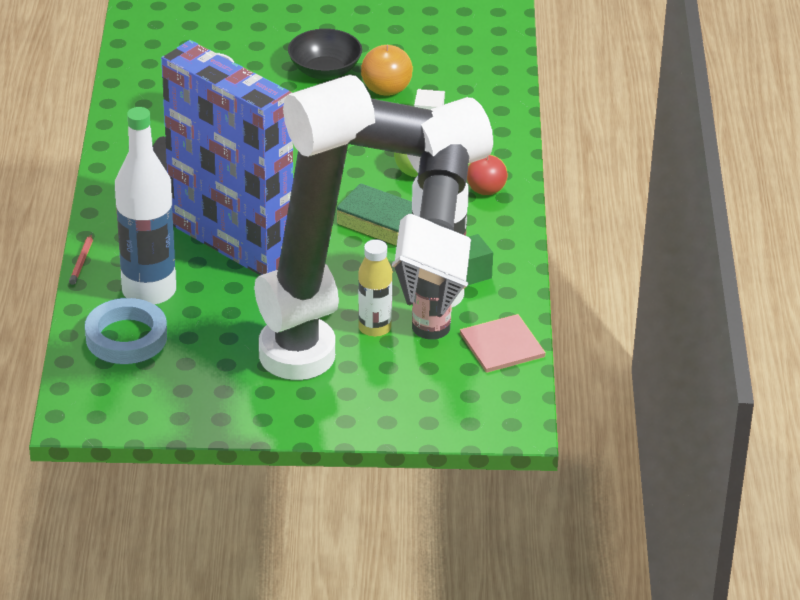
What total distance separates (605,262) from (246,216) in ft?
5.214

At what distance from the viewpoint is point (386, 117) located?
125.28 inches

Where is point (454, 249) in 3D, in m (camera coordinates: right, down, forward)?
(0.067, -0.062, 3.158)

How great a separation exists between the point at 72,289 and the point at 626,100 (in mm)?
2135

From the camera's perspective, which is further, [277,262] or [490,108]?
[490,108]

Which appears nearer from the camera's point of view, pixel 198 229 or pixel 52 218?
pixel 198 229

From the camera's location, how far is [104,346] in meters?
3.515

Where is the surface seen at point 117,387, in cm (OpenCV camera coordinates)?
(-38.1, 11.8, 348.7)

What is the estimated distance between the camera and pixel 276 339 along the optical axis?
3.505 metres

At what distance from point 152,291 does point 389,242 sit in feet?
1.182

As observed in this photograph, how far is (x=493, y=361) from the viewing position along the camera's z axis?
3.528 meters

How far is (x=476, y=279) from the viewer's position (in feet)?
12.026

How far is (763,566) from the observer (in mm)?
4451

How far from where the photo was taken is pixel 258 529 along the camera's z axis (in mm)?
4502

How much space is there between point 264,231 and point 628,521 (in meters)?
1.192

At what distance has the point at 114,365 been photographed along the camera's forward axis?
3521mm

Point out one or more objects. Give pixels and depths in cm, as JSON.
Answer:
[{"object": "tile", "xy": [502, 343], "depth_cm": 355.7}, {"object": "bowl", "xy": [325, 53], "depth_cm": 409.5}]

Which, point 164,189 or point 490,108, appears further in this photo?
point 490,108
